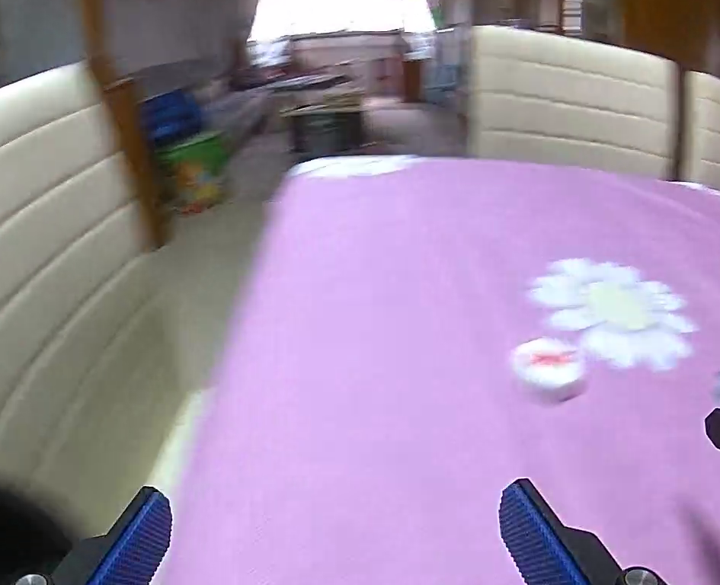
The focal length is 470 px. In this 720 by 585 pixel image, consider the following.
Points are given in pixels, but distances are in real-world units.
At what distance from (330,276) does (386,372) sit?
117mm

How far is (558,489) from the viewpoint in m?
0.185

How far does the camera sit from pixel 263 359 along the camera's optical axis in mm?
271

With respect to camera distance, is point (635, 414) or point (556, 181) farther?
point (556, 181)

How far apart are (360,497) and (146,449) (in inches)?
18.45

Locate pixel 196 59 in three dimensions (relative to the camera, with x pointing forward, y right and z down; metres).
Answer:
(4.773, -1.839, -2.789)

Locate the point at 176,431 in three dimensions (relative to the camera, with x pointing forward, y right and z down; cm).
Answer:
(62.1, -26.7, 19.7)

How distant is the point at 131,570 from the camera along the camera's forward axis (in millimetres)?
77

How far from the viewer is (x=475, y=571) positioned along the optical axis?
0.505 feet

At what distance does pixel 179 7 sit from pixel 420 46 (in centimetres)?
287.2

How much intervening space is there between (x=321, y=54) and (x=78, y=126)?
18.550ft

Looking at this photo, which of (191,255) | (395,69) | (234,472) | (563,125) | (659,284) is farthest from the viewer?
(395,69)

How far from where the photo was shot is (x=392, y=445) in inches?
8.34

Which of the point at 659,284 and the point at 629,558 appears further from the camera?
the point at 659,284

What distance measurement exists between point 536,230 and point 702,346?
19.4 centimetres

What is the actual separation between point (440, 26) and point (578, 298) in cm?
578.7

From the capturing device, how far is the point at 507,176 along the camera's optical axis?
0.564 m

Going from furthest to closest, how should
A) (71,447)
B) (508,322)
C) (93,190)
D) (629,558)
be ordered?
(93,190) > (71,447) > (508,322) > (629,558)

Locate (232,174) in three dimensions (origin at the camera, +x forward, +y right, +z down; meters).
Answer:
(3.302, -0.926, -0.893)

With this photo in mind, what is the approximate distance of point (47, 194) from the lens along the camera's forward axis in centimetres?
38.7

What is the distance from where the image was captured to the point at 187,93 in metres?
2.586

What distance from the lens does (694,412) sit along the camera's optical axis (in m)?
0.218

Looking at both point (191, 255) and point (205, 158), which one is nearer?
point (191, 255)
